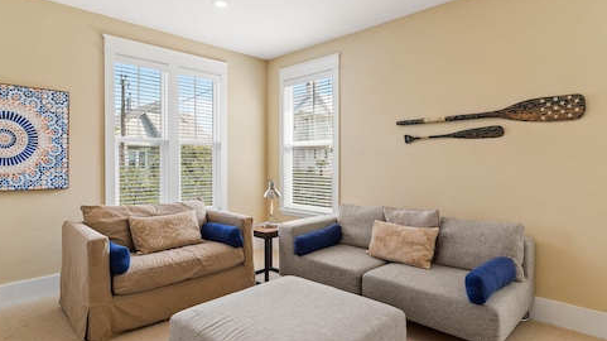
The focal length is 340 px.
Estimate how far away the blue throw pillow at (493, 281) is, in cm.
212.1
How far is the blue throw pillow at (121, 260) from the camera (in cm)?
250.2
